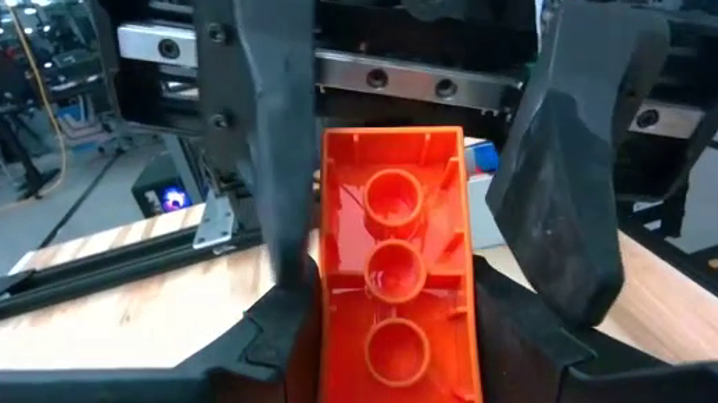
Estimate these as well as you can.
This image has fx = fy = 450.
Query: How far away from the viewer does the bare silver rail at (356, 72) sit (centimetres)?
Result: 13.1 cm
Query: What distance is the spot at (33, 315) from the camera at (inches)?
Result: 21.5 in
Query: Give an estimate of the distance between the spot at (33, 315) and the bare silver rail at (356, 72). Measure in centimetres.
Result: 60.9 cm
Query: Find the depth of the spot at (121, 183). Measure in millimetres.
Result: 3858 mm
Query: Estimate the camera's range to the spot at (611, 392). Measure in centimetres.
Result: 5.0 cm
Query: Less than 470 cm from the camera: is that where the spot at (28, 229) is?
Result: yes
